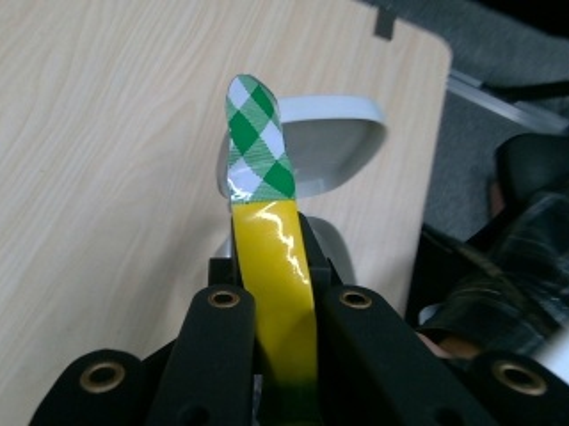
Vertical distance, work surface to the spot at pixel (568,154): 2.3 centimeters.
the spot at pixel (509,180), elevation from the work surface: 1.8 centimeters.
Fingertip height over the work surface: 19.6 centimeters.
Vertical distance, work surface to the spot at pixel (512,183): 1.9 centimeters.
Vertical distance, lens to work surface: 30.3 centimeters.
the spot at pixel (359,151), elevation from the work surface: 14.5 centimeters.
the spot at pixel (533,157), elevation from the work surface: 2.2 centimeters.
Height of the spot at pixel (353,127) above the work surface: 16.1 centimeters.
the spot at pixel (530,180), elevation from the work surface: 2.3 centimeters.
